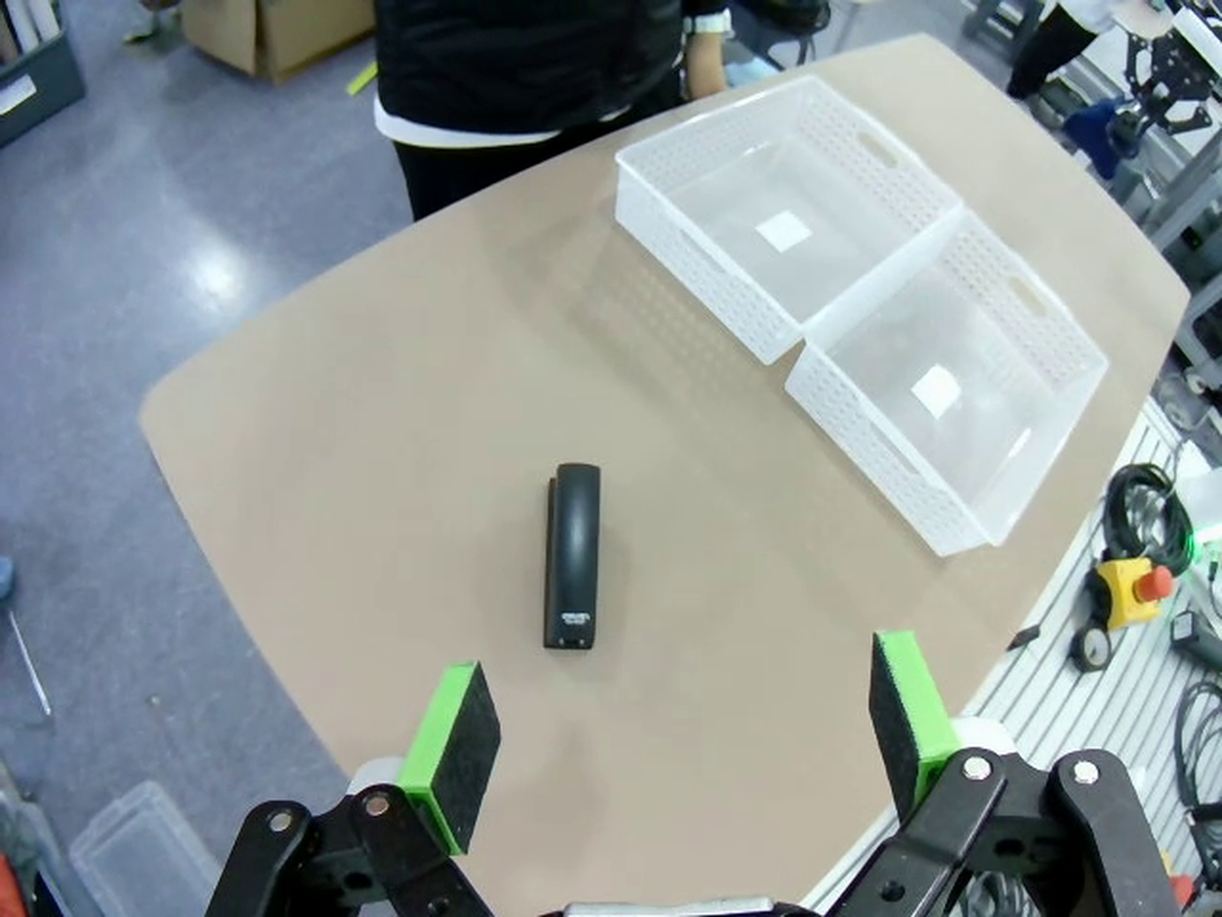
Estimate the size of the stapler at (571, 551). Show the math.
Actual size ~ 11.6 cm
Endpoints: (569, 649), (574, 463)
Apparent size = sqrt((574 - 569)**2 + (649 - 463)**2) = 186 px
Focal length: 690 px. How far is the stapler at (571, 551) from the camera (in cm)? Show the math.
Distance from the camera = focal length * actual size / apparent size = 690 * 11.6 / 186 = 43.0 cm
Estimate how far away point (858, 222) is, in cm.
65.3
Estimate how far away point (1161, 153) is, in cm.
218.8
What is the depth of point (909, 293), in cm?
62.8
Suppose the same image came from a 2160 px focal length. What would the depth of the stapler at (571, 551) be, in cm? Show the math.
Distance from the camera = focal length * actual size / apparent size = 2160 * 11.6 / 186 = 134.7 cm
